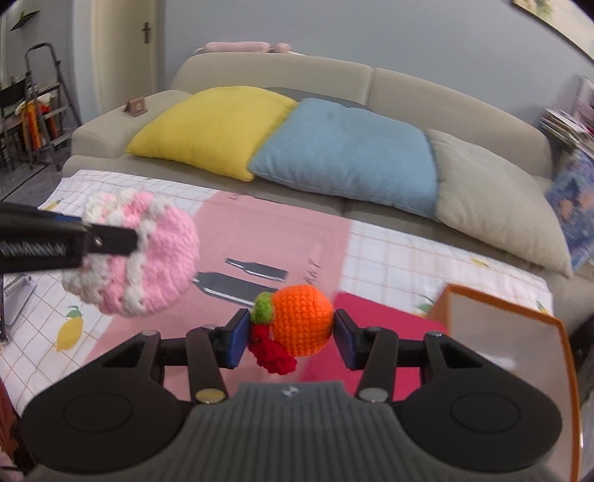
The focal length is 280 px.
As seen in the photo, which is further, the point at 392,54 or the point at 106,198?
the point at 392,54

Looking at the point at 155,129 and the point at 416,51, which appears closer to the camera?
the point at 155,129

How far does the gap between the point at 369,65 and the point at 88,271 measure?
1.363m

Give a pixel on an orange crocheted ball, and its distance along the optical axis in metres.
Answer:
(303, 319), 0.126 metres

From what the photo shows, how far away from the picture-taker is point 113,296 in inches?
5.39

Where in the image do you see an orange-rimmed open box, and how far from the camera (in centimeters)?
[520, 334], 27.5 centimeters

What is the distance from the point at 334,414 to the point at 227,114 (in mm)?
731

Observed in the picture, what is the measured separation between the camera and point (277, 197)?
0.595m

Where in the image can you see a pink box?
(396, 322)

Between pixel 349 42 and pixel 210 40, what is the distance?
75.2cm

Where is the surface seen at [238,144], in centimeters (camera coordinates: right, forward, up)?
(-12.3, 58.5, 23.7)

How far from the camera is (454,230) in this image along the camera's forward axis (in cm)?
53.7

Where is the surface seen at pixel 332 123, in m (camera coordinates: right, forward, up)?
(0.096, 0.633, 0.314)

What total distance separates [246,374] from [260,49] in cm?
140.3

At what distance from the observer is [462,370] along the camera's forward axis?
0.196 feet

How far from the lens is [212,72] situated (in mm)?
1105

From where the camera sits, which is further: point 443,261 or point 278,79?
point 278,79

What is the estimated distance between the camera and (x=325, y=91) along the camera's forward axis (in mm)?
1031

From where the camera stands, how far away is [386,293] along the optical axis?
408 millimetres

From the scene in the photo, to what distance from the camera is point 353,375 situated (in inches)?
7.57
